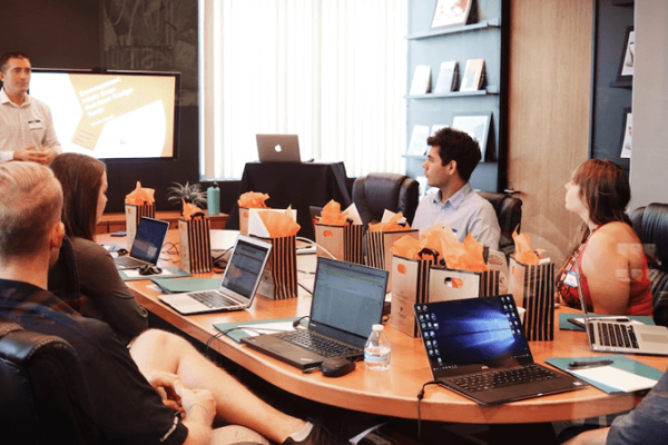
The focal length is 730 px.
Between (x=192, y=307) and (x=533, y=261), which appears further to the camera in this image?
(x=192, y=307)

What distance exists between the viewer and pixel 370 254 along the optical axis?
8.75ft

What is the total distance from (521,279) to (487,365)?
37 cm

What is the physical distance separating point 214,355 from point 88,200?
695 mm

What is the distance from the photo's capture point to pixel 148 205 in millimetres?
3658

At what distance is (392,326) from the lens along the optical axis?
85.0 inches

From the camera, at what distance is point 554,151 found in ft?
13.4

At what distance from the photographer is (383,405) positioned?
1600 millimetres

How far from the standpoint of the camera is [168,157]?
540 centimetres

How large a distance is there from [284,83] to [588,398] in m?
4.36

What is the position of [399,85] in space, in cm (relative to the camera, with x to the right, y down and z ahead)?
(47, -99, 526)

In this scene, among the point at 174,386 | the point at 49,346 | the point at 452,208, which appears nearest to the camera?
the point at 49,346

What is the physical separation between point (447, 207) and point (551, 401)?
2.02 meters

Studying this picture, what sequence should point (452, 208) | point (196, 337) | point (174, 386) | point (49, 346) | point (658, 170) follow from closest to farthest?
point (49, 346) → point (174, 386) → point (196, 337) → point (658, 170) → point (452, 208)

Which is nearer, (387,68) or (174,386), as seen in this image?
(174,386)

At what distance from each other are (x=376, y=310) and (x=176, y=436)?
0.65m

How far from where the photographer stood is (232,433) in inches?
73.2

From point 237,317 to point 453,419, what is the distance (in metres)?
0.96

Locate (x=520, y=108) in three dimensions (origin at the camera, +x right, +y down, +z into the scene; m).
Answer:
(1.19, -0.73, 4.67)

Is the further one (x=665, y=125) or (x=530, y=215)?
(x=530, y=215)

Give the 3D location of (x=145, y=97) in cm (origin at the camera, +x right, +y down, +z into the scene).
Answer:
(-136, -90, 525)

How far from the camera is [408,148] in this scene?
548 centimetres

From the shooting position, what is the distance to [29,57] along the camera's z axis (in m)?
4.88
